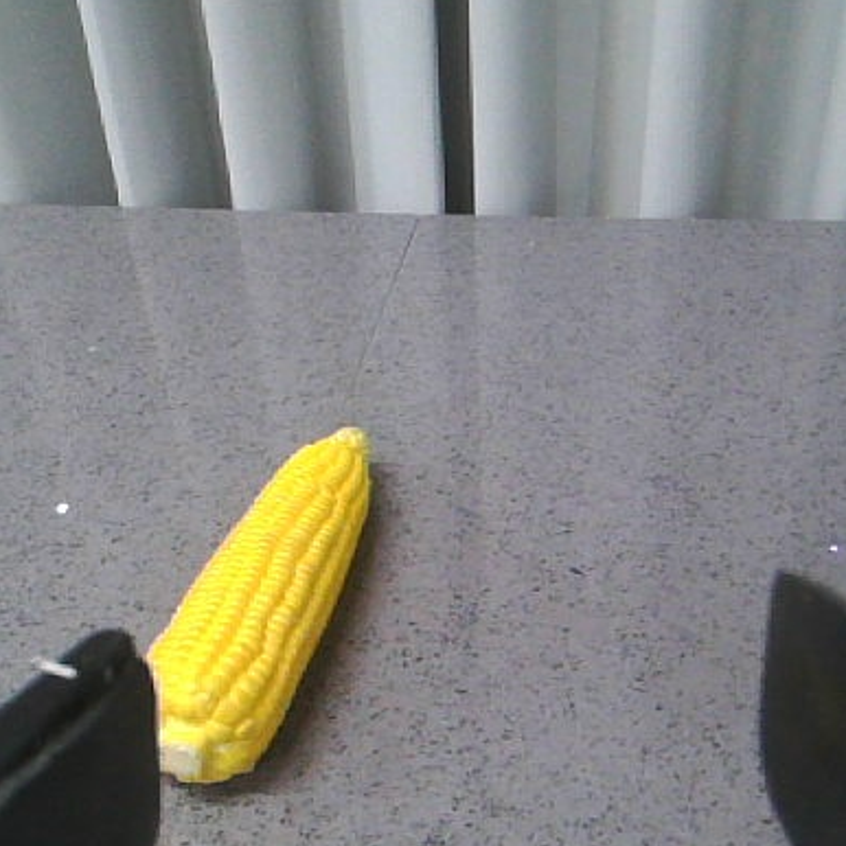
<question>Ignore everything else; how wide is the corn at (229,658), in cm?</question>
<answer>approximately 4.7 centimetres</answer>
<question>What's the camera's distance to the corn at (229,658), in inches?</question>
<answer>approximately 13.5 inches</answer>
